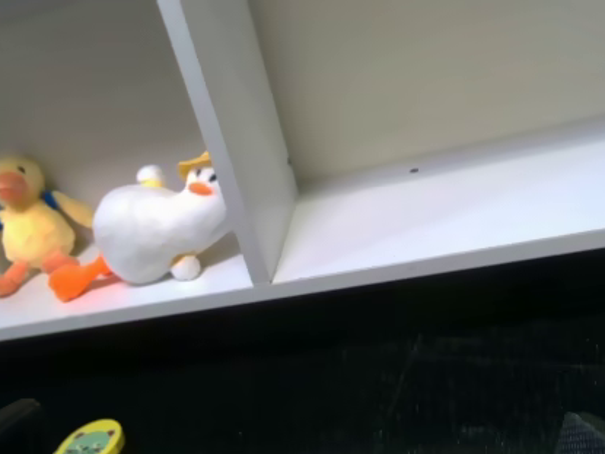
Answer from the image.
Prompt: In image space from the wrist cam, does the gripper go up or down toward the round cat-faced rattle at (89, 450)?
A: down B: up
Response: A: down

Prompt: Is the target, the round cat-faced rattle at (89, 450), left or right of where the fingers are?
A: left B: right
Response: A: left

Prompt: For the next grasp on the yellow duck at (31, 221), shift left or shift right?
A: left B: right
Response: A: left

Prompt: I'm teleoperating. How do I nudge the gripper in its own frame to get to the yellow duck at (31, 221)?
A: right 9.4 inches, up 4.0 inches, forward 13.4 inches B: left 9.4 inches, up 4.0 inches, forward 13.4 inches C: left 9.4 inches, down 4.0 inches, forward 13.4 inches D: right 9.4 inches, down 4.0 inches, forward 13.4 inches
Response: C: left 9.4 inches, down 4.0 inches, forward 13.4 inches

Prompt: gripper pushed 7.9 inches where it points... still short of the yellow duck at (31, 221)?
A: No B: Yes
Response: B: Yes

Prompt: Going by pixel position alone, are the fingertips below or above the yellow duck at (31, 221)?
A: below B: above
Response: A: below

